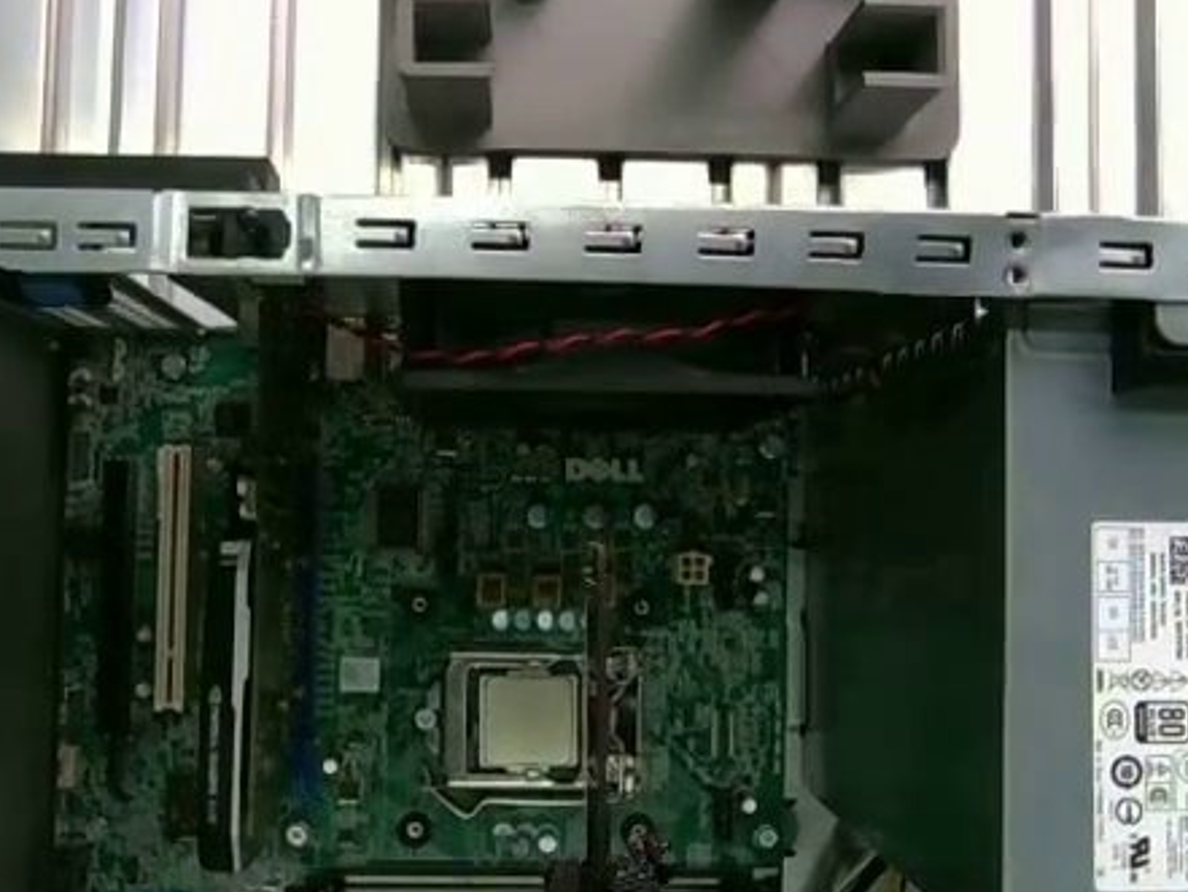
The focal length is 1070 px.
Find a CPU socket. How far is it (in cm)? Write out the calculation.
Pixel: (513, 704)
Endpoints: (513, 653), (513, 790)
Span in pixels = 790 − 653 = 137 px
Real span ≈ 4.6 cm
Depth = focal length × real span / span in pixels = 1070 × 4.6 / 137 = 35.9 cm
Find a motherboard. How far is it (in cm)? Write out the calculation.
Pixel: (319, 763)
Endpoints: (60, 711), (785, 721)
Span in pixels = √((785 − 60)² + (721 − 711)²) = 725 px
Real span ≈ 24.4 cm
Depth = focal length × real span / span in pixels = 1070 × 24.4 / 725 = 36.0 cm
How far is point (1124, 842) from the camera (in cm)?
22.3
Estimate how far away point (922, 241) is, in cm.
21.2
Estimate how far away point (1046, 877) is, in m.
0.222
